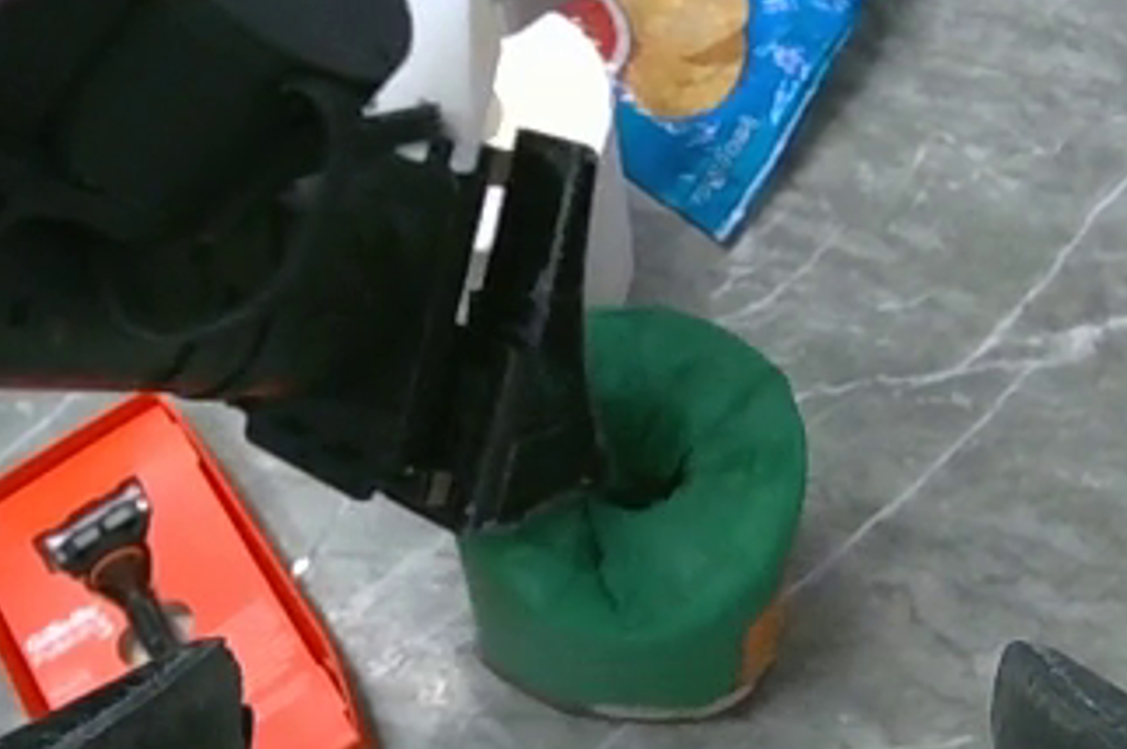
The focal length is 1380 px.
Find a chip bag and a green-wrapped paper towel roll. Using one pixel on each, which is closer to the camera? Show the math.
Chip bag: at (719, 22), depth ~ 58.4 cm
Green-wrapped paper towel roll: at (631, 603), depth ~ 39.8 cm
Depths: 39.8 < 58.4
Closer: green-wrapped paper towel roll
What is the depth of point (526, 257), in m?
0.330
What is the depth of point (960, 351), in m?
0.548
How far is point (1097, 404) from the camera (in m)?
0.536
